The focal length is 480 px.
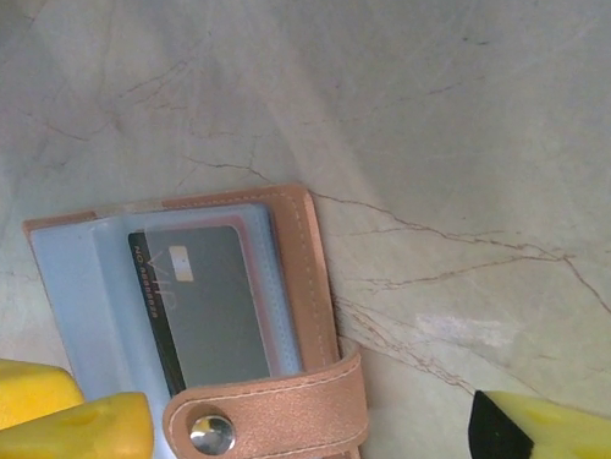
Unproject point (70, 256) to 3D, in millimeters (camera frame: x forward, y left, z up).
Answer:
(177, 87, -10)

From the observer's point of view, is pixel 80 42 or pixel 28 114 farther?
pixel 28 114

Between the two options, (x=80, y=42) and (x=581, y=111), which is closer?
(x=581, y=111)

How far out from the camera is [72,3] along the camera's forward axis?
16.2 centimetres

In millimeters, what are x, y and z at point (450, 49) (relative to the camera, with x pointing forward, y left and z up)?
(88, -27, 33)

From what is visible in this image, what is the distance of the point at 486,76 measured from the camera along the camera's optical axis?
0.281 feet

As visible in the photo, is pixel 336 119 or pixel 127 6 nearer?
pixel 336 119

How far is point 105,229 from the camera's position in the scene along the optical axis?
0.16 metres

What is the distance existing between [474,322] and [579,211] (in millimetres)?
31

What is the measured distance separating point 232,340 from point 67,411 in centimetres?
6.0

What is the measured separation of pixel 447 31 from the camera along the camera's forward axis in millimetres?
88

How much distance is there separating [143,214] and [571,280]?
0.390 ft

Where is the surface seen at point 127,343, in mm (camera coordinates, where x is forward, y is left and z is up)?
(172, 64, -41)

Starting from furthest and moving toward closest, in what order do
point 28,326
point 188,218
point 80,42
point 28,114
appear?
point 28,326, point 28,114, point 80,42, point 188,218

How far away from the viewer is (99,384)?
0.19 meters

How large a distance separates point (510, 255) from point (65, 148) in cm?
17.2

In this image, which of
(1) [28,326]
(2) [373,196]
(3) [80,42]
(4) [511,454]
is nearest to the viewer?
(4) [511,454]

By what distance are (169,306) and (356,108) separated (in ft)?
0.29

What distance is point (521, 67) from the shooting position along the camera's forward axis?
8.2 centimetres

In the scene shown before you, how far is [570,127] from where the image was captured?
3.14 inches

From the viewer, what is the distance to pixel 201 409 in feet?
0.34

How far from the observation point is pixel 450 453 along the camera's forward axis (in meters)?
0.11

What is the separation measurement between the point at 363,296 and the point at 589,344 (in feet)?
0.16
